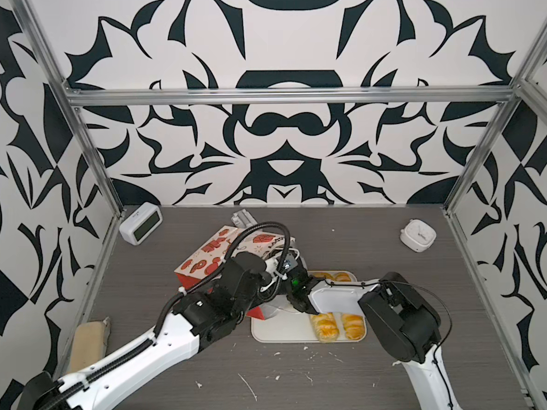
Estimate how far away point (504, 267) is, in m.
1.006
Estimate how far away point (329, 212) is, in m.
1.264
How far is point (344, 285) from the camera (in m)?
0.685
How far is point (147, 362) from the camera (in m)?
0.465
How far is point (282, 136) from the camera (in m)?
1.066
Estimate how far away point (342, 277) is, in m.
1.015
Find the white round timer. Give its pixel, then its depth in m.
(418, 235), 1.110 m
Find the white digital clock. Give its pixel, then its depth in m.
(141, 221), 1.089 m
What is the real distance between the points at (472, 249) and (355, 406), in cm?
69.5
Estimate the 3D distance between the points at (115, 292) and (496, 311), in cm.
111.7
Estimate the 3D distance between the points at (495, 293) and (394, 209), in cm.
41.2
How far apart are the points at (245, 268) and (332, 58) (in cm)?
64.0
